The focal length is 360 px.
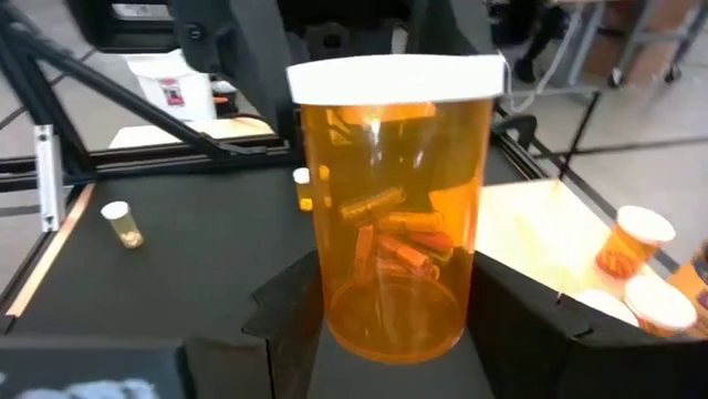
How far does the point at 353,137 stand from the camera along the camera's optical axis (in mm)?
72

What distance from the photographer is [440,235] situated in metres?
0.079

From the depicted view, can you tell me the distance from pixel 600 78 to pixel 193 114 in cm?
325.6

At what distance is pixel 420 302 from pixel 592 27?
331.0 cm

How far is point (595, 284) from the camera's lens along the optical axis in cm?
37.6

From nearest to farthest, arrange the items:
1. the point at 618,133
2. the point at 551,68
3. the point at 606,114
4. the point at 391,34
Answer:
the point at 391,34
the point at 618,133
the point at 606,114
the point at 551,68

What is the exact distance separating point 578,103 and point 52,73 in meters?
3.164

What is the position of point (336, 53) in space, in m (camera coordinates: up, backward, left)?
(0.068, -0.165, 0.009)

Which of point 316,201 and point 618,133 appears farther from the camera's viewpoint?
point 618,133

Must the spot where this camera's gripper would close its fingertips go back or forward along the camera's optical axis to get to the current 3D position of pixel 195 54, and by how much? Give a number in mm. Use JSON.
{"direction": "forward", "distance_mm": 23}

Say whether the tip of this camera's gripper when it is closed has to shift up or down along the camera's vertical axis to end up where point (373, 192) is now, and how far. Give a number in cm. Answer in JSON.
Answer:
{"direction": "up", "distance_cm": 2.0}

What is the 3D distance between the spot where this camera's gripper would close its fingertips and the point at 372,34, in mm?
107

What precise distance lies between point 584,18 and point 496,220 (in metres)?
2.963

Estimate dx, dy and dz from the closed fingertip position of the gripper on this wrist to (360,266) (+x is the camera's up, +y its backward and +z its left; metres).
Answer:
(0.004, 0.026, 0.010)

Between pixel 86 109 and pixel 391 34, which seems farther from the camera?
pixel 86 109

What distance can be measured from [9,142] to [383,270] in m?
3.123

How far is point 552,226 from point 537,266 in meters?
0.077

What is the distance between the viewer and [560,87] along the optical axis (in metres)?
2.850

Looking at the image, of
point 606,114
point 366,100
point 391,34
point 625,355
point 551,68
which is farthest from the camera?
point 551,68

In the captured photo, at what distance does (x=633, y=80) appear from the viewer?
301.8 centimetres

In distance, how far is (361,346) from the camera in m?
0.089

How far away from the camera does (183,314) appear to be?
0.399 metres

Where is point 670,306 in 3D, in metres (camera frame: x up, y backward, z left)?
(-0.083, -0.281, -0.250)

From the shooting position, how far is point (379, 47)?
0.164 meters

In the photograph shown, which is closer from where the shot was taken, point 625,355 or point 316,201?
point 625,355

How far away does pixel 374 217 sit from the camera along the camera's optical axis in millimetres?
78

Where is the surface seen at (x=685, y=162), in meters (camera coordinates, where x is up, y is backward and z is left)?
(0.240, -2.171, -2.020)
